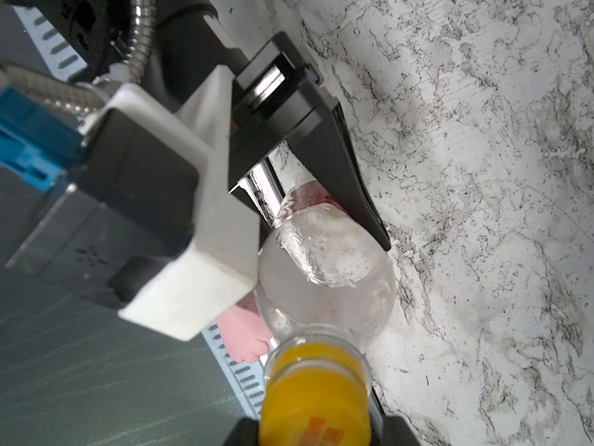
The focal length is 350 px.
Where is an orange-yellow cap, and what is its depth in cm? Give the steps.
Pixel: (315, 406)
Endpoints: (261, 411), (367, 411)
Apparent size = 367 - 261 = 106 px
Real size: about 2.5 cm
Depth = focal length * real size / apparent size = 350 * 2.5 / 106 = 8.3 cm
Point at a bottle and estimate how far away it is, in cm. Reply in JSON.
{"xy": [325, 365], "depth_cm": 8.6}
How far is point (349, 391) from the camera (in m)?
0.082
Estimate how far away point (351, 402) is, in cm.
8.1
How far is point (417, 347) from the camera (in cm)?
35.3
